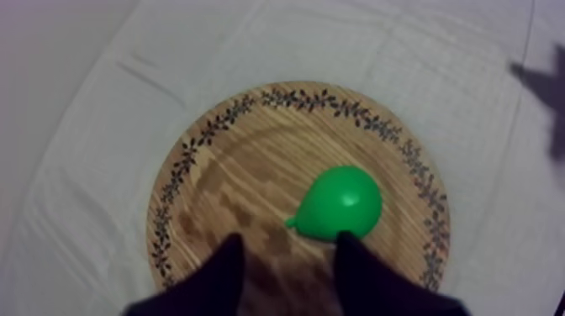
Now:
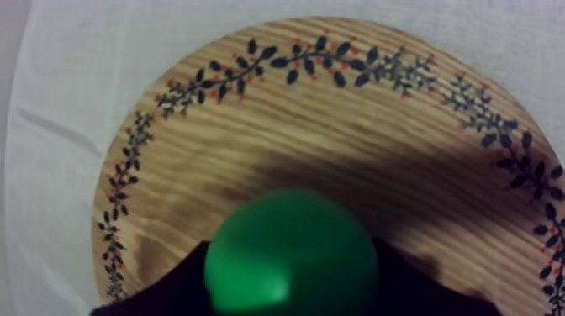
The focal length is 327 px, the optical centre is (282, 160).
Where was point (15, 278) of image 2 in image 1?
[47, 179]
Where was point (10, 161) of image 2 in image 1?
[91, 92]
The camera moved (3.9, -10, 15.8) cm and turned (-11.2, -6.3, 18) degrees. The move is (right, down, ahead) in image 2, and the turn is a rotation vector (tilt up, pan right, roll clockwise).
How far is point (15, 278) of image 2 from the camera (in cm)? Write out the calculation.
Same point in image 1: (47, 179)
Lens distortion: too large to triangulate
Depth by eye ≈ 28.7 cm
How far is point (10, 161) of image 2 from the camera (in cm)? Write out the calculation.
Same point in image 1: (91, 92)
Lens distortion: too large to triangulate
Depth by eye ≈ 27.5 cm
